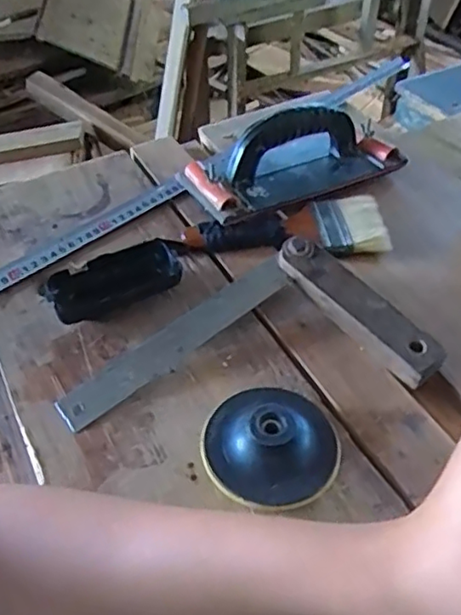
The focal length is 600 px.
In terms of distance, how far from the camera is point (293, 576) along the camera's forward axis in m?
0.220

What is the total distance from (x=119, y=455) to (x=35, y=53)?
92.46 inches

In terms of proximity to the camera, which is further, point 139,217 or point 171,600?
point 139,217

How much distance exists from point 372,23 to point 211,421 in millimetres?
1529

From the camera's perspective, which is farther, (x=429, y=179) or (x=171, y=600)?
(x=429, y=179)

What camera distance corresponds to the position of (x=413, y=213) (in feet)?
1.958

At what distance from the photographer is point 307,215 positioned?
574 mm

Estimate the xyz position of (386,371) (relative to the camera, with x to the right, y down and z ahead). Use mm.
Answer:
(116, 48, 457)

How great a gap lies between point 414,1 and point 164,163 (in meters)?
1.371

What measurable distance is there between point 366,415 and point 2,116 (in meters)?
2.257

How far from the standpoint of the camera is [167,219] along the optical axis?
1.960 ft

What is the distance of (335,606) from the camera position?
0.210 metres

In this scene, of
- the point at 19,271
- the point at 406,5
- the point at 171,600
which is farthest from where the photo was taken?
the point at 406,5

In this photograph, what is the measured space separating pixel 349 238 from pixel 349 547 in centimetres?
37.2

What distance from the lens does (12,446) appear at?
1.430ft

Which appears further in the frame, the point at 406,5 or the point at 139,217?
the point at 406,5

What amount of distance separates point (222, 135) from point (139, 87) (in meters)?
1.849

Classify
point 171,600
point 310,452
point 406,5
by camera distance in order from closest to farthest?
point 171,600 < point 310,452 < point 406,5

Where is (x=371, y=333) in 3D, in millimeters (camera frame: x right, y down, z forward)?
(108, 20, 469)

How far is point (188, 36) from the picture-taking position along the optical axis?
1.361m

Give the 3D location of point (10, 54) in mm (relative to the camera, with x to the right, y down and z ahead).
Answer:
(-892, -1029, 2385)

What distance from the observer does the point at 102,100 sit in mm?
2405

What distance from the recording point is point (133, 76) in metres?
2.308
